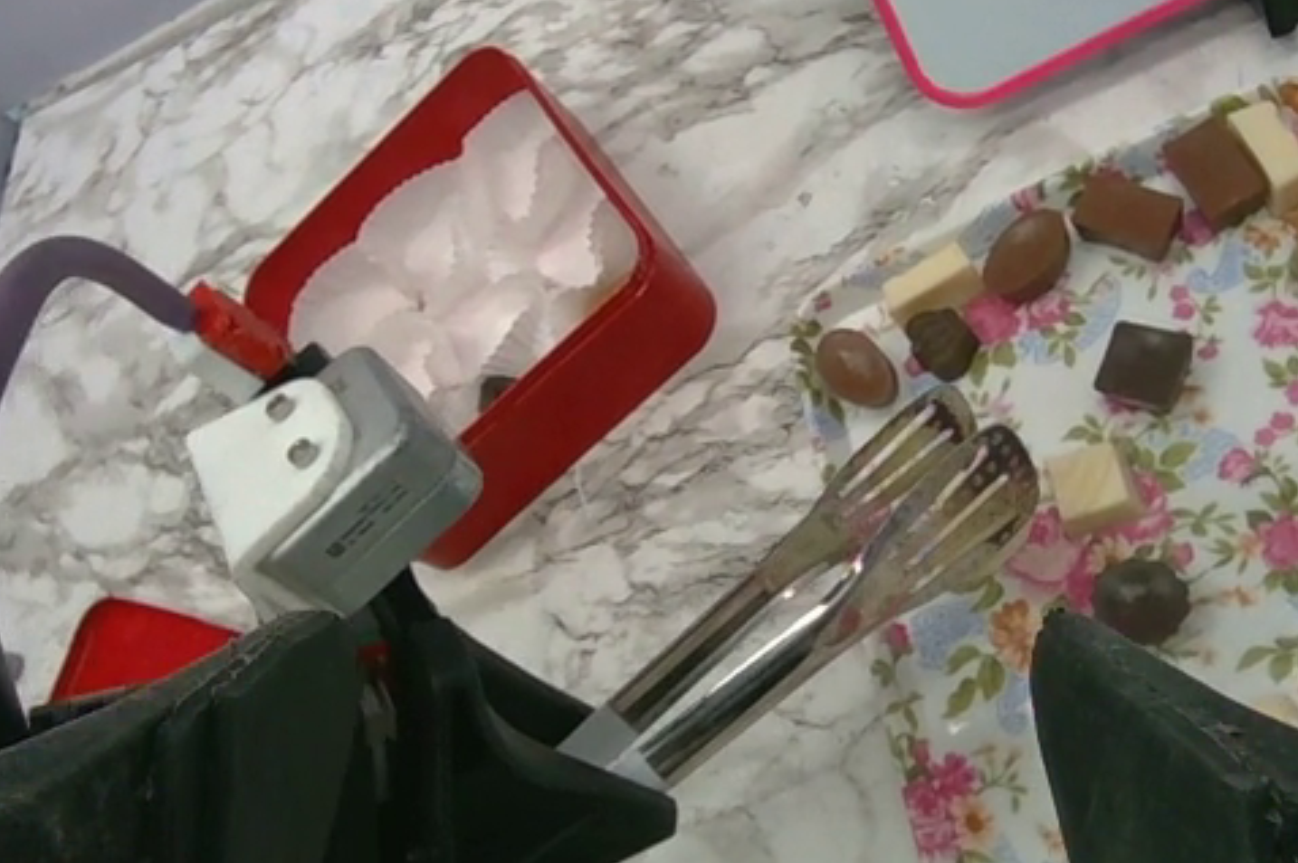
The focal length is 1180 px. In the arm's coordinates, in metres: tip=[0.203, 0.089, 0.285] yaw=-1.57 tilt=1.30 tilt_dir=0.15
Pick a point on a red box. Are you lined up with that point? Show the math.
Red box: at (647, 332)
Going straight down, the gripper lands at: (1121, 840)
Error right in the picture: about -0.158 m
Error up in the picture: about 0.209 m
Picture right, in the arm's axes = (cos(yaw), sin(yaw)) = (cos(-1.57), sin(-1.57)) = (0.001, -1.000)
Picture up, in the arm's axes = (-sin(yaw), cos(yaw)) = (1.000, 0.001)
Move = error right * picture right + error up * picture up = -0.158 * (0.001, -1.000) + 0.209 * (1.000, 0.001) = (0.209, 0.158) m
New position = tip + move = (0.203, 0.089) + (0.209, 0.158) = (0.412, 0.247) m
Distance to move = sqrt(0.209^2 + 0.158^2) = 0.262 m
Lined up (within 0.02 m)? 0.262 >= 0.02, so no
